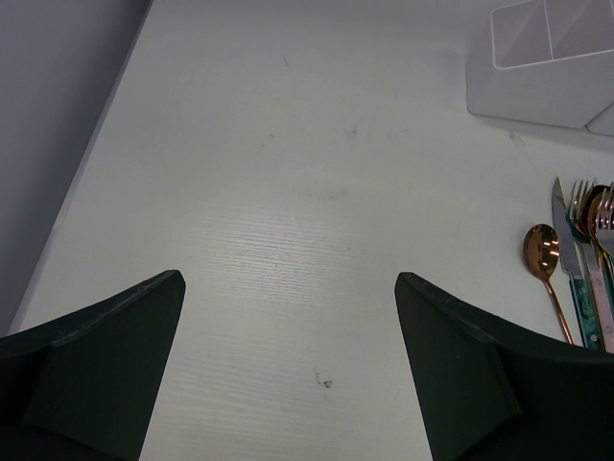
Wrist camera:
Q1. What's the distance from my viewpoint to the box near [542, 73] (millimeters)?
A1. I'd say 379 millimeters.

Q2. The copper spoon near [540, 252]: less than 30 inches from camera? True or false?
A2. true

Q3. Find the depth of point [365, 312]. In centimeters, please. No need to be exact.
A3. Around 35 centimeters.

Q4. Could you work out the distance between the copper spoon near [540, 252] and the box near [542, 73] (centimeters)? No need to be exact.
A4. 18 centimeters or so.

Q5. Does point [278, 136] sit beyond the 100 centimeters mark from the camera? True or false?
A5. false

